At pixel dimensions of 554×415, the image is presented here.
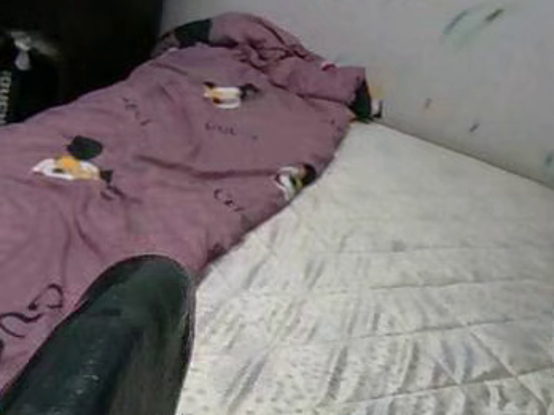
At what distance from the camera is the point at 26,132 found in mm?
1006

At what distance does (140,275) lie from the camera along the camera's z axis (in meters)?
0.09

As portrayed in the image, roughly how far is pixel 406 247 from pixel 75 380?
0.96 meters

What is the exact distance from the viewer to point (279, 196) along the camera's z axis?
1015 millimetres

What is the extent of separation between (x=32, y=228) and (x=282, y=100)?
0.68 m

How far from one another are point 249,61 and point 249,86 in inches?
5.23

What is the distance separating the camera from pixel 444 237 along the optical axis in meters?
1.06

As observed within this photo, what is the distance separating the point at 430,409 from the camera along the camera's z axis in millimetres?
675

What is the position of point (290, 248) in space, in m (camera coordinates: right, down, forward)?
(0.019, 0.059, 0.909)

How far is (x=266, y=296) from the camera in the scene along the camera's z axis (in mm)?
794

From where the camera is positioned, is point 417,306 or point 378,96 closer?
point 417,306

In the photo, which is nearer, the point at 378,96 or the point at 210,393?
the point at 210,393

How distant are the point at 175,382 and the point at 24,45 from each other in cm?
138.8

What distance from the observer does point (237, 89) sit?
4.317 feet

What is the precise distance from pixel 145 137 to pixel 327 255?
352mm

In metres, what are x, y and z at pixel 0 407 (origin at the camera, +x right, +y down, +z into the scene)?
(-0.027, 0.019, 0.064)

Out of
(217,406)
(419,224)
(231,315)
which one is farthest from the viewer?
(419,224)

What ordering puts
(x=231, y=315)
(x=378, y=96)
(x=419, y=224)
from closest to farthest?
(x=231, y=315), (x=419, y=224), (x=378, y=96)

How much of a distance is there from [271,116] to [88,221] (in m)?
0.53

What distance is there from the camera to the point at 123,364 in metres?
0.07

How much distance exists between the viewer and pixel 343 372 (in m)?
0.70

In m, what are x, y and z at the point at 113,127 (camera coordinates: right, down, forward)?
(-0.254, -0.122, 1.058)

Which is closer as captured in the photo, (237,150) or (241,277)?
(241,277)
